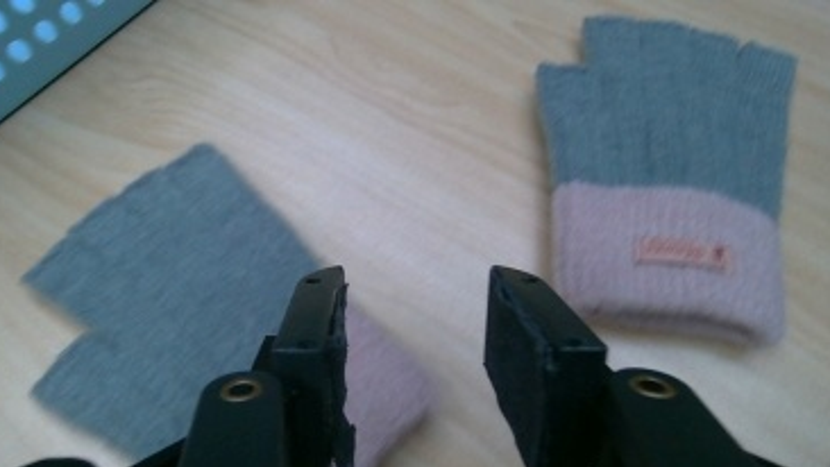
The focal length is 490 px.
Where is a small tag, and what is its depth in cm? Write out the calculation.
Pixel: (679, 252)
Edge pixels: (636, 249), (730, 257)
Span in pixels = √((730 - 636)² + (257 - 249)²) = 94 px
Actual span ≈ 3.3 cm
Distance from the camera = focal length × actual span / span in pixels = 490 × 3.3 / 94 = 17.2 cm
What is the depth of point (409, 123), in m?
0.23
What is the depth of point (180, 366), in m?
0.18
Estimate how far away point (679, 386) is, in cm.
6.7
